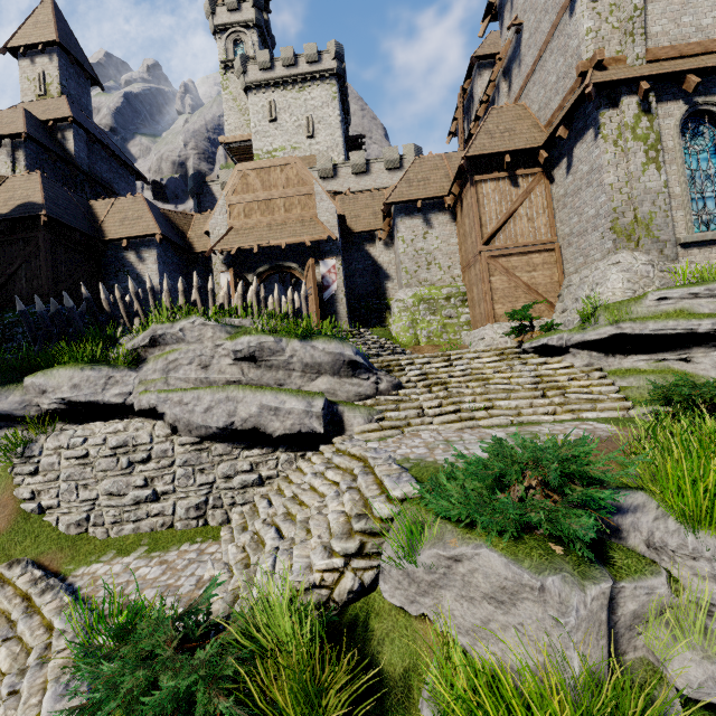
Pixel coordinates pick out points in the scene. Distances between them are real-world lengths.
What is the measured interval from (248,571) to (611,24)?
1798 cm

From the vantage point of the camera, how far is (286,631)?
11.1 feet

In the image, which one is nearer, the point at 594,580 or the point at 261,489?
the point at 594,580

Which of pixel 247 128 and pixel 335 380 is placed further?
pixel 247 128

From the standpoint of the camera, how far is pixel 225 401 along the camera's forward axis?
342 inches

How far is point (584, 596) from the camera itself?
113 inches

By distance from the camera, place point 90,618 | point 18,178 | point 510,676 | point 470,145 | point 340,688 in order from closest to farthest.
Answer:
point 510,676
point 340,688
point 90,618
point 470,145
point 18,178

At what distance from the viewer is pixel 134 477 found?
8.81 meters

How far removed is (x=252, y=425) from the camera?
8.77 metres

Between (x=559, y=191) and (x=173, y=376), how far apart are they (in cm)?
1493

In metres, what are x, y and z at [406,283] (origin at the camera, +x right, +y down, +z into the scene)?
(2.34, -3.58, 17.25)

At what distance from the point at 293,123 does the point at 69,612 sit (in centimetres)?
4392

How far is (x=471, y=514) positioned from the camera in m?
3.42

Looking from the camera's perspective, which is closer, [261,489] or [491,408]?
[261,489]

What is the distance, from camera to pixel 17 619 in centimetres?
634

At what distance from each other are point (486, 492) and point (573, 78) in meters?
14.9

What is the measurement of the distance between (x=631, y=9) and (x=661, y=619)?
1597cm

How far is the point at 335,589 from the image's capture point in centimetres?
462

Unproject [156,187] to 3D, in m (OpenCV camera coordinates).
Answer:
(-40.51, -34.22, 71.81)

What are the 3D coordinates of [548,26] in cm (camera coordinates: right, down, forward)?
(707, -1230, 1327)

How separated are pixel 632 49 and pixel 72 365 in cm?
1870

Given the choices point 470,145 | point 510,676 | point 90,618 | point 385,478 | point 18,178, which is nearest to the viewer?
point 510,676

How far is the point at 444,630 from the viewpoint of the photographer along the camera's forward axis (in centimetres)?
349
